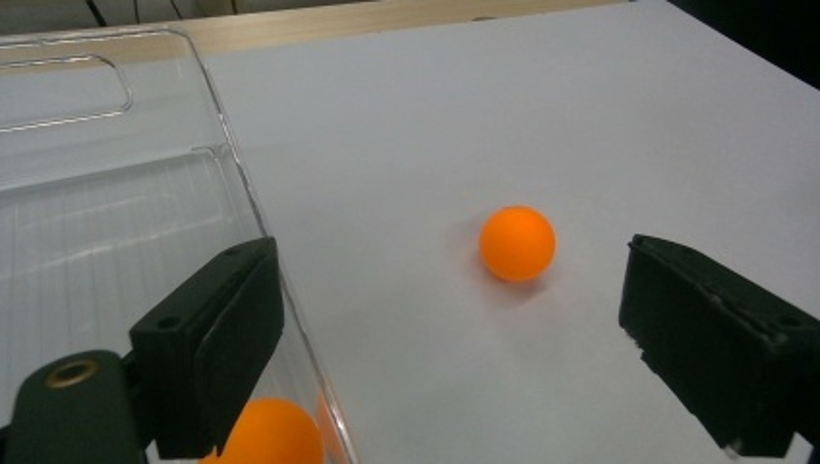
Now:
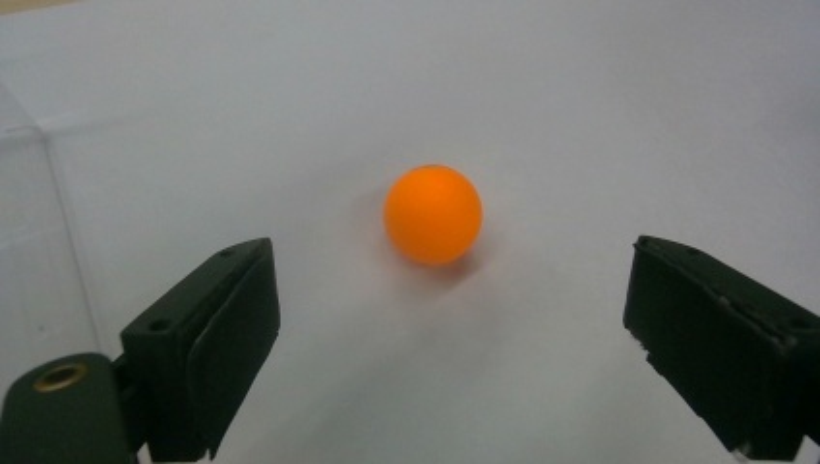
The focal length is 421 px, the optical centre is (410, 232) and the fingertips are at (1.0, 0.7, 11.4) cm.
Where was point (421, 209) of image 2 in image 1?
[512, 237]
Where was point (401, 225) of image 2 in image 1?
[491, 248]
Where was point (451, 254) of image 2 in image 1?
[528, 274]
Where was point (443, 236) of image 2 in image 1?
[528, 260]
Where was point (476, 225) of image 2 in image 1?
[550, 254]
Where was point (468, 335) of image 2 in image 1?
[539, 339]
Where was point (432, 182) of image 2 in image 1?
[518, 218]
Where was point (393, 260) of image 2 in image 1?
[481, 276]
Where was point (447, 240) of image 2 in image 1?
[526, 264]
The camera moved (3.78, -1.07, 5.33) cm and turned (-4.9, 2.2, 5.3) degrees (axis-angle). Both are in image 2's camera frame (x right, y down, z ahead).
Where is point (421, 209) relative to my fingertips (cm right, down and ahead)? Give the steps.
In image 1: (512, 237)
Lens distortion: small
Without the rotation = (512, 237) rotated by (4.9, -2.2, -5.3) degrees = (494, 192)
Parallax in x = 494 - 421 = 73 px
Pixels from centre = 494 - 410 = 84 px
Depth = (focal length * move right - pixels from centre * move ahead) / parallax = (421 * 3.78 - 84 * 5.33) / 73 = (1591.38 - 447.72) / 73 = 1143.66 / 73 = 15.7 cm
Right of the camera = (x - centre x) * depth / focal length = (421 - 410) * 15.7 / 421 = 0.4 cm
Down from the camera = (y - centre y) * depth / focal length = (209 - 232) * 15.7 / 421 = -0.9 cm
From the fingertips = (right, down, depth) - fingertips = (0.4, -0.9, 15.7) - (1.0, 0.7, 11.4) = (-0.6, -1.6, 4.3) cm
Between the fingers? no
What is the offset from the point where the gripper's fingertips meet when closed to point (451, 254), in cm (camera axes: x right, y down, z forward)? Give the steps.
In image 1: (528, 274)
Lens distortion: small
Without the rotation = (528, 274) rotated by (4.9, -2.2, -5.3) degrees = (512, 227)
Parallax in x = 512 - 451 = 61 px
Pixels from centre = 512 - 410 = 102 px
Depth = (focal length * move right - pixels from centre * move ahead) / parallax = (421 * 3.78 - 102 * 5.33) / 61 = (1591.38 - 543.66) / 61 = 1047.72 / 61 = 17.2 cm
Right of the camera = (x - centre x) * depth / focal length = (451 - 410) * 17.2 / 421 = 1.7 cm
Down from the camera = (y - centre y) * depth / focal length = (254 - 232) * 17.2 / 421 = 0.9 cm
From the fingertips = (right, down, depth) - fingertips = (1.7, 0.9, 17.2) - (1.0, 0.7, 11.4) = (0.7, 0.2, 5.8) cm
Between the fingers? no
